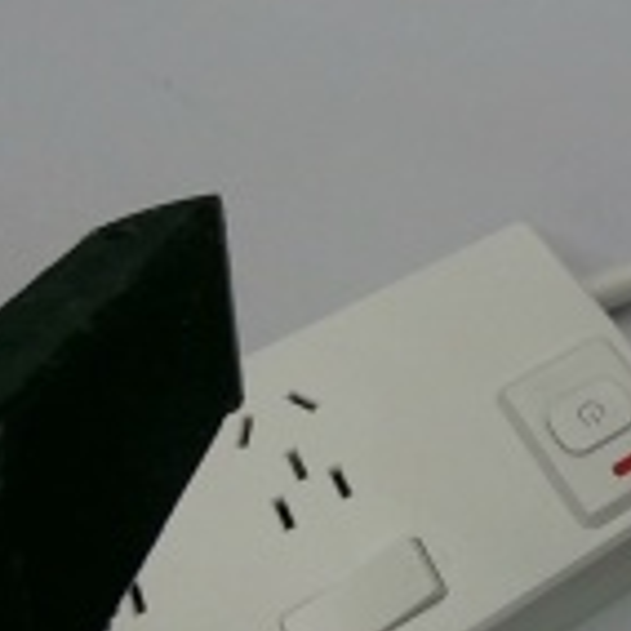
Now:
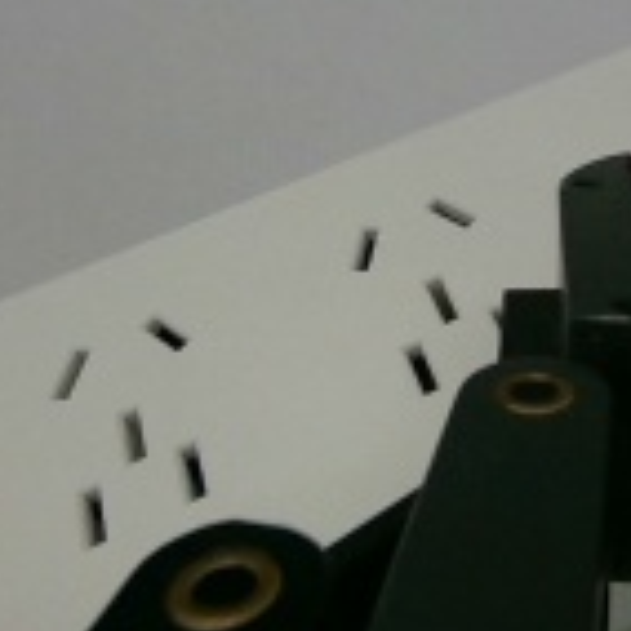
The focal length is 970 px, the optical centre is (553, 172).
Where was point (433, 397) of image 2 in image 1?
[292, 533]
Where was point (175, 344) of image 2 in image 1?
hidden
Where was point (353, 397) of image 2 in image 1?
[239, 537]
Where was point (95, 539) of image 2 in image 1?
out of view
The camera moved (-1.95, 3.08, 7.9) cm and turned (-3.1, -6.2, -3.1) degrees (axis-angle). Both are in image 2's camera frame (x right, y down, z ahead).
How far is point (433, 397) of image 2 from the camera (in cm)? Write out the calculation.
Same point in image 1: (292, 533)
Lens distortion: small
Corrected for the turn = (292, 533) rotated by (3.1, 6.2, 3.1) degrees = (389, 456)
Disparity in y = 456 - 397 = 59 px
Pixels from centre = 456 - 172 = 284 px
Depth = (focal length × move down - pixels from centre × move ahead) / disparity = (970 × 3.08 - 284 × 7.9) / 59 = (2987.6 - 2243.6) / 59 = 744 / 59 = 12.6 cm
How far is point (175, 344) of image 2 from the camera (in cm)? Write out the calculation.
Same point in image 1: hidden, so can't triangulate
Depth by eye ≈ 13.4 cm
